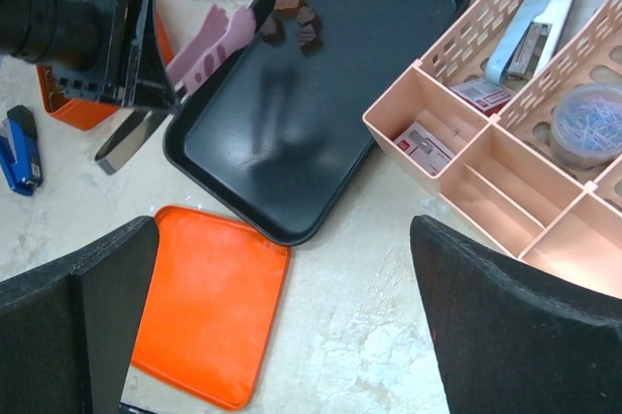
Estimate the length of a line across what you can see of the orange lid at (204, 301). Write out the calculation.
Actual size ≈ 18.9 cm
Edge pixels: (181, 389), (227, 219)
Apparent size = √((227 − 181)² + (389 − 219)²) = 176 px
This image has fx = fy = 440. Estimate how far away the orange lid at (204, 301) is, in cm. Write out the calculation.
Distance = focal length × actual size ÷ apparent size = 440 × 18.9 ÷ 176 = 47.2 cm
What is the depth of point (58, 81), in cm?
36.5
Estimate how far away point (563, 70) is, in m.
0.366
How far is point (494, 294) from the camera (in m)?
0.090
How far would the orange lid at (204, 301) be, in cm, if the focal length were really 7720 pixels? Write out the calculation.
Distance = focal length × actual size ÷ apparent size = 7720 × 18.9 ÷ 176 = 829.0 cm
